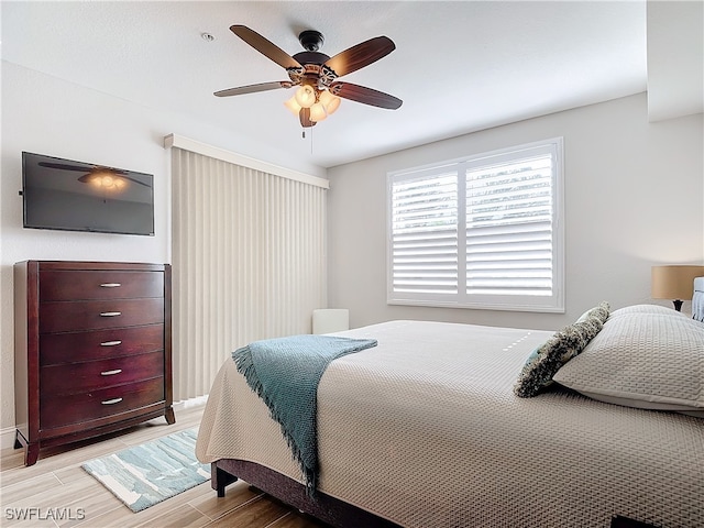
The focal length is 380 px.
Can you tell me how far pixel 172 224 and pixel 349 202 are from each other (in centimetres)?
217

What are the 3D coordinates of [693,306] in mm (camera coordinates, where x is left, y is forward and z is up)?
(-2105, 2371, -261)

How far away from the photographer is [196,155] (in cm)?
357

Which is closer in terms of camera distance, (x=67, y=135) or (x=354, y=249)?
(x=67, y=135)

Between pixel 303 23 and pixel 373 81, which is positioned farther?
pixel 373 81

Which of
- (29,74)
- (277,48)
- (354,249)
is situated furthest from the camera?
(354,249)

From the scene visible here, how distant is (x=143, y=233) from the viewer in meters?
3.10

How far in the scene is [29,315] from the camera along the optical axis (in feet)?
7.64

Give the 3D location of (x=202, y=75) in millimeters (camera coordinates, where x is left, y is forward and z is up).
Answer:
(1061, 2738, 1342)

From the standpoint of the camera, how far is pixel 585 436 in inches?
40.4

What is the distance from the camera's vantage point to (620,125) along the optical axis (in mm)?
3086

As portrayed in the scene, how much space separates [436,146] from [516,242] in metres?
1.35

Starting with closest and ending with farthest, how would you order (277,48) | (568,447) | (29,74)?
(568,447) < (277,48) < (29,74)

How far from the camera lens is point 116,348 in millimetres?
2719

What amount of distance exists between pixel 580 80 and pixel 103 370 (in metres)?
3.97

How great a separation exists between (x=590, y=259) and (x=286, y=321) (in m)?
3.08

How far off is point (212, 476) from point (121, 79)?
2.75 metres

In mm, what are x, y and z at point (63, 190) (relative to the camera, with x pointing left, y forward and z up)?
(2003, 2670, 508)

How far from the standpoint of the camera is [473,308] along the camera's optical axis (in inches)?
150

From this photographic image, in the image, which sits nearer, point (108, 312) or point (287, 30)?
point (287, 30)

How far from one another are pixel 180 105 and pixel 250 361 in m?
2.48

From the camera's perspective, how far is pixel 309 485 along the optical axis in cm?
152

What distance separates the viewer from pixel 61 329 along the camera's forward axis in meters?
2.46
